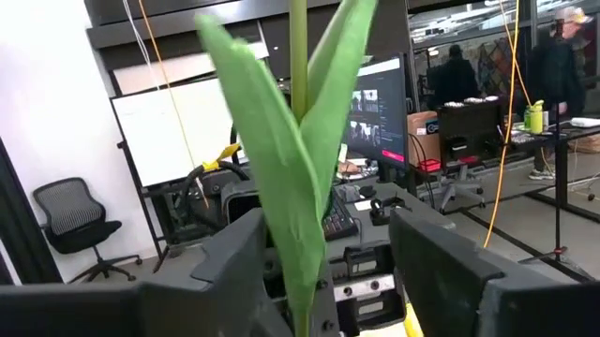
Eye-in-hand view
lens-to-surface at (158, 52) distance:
295 centimeters
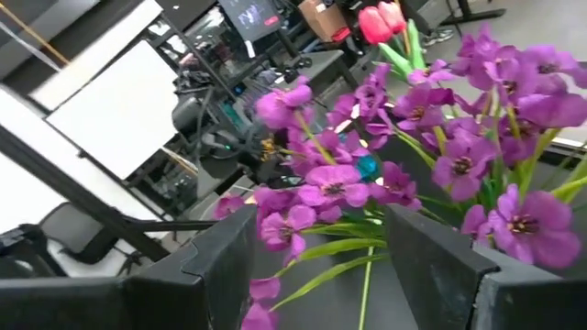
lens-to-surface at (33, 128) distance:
281 centimeters
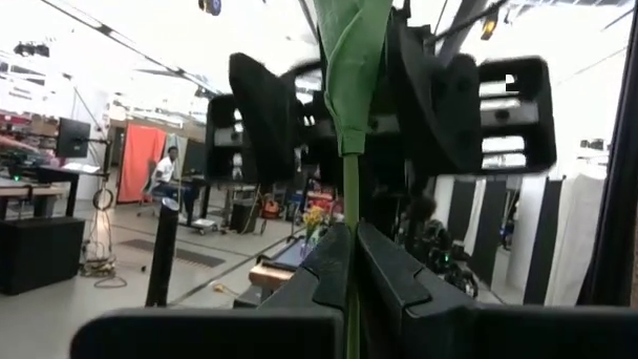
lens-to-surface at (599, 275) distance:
55 centimeters
